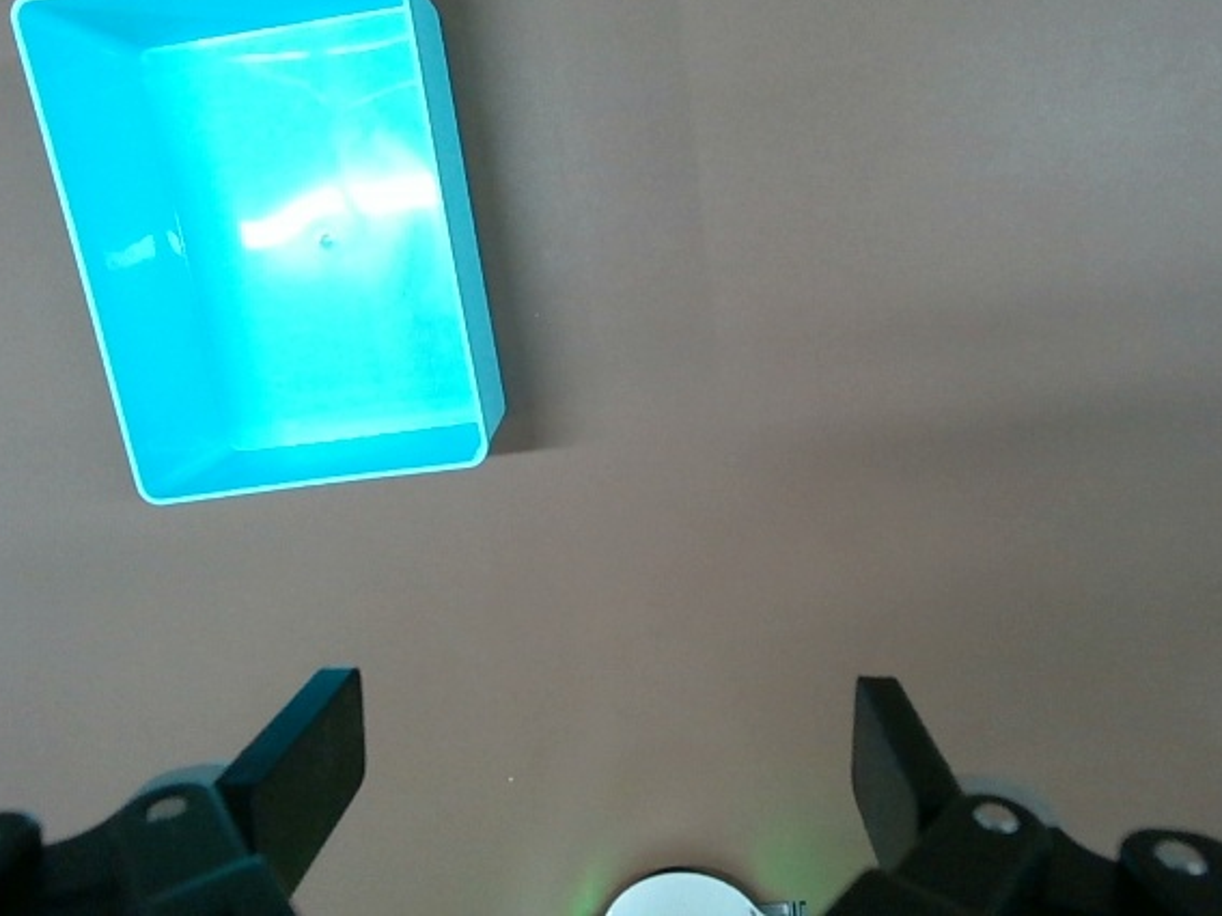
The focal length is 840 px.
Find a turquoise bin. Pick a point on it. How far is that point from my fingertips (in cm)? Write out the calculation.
Where the fingertips would meet: pixel (609, 723), depth ≈ 16.4 cm
Turquoise bin: pixel (251, 130), depth ≈ 60.1 cm
Ahead = object depth − fingertip depth = 60.1 − 16.4 = 43.7 cm
Right of the fingertips ≈ -28.7 cm
Down from the fingertips ≈ -26.3 cm
Total distance = √(ahead² + right² + down²) = √(43.7² + (-28.7)² + (-26.3)²) = 58.5 cm
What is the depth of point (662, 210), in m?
0.602
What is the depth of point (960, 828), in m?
0.106
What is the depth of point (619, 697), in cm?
68.0
